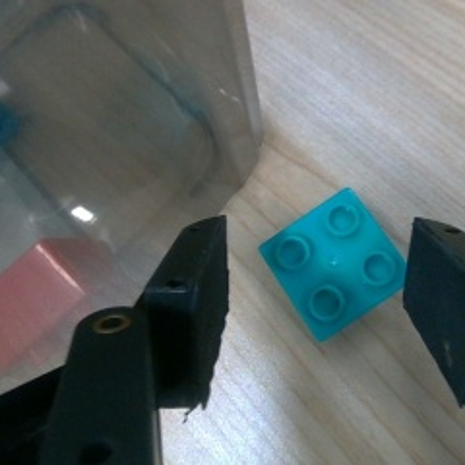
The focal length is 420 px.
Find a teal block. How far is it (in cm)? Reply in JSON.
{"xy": [332, 256], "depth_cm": 11.7}
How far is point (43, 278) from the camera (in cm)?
10.8
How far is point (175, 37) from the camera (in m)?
0.160
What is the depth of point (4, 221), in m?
0.151
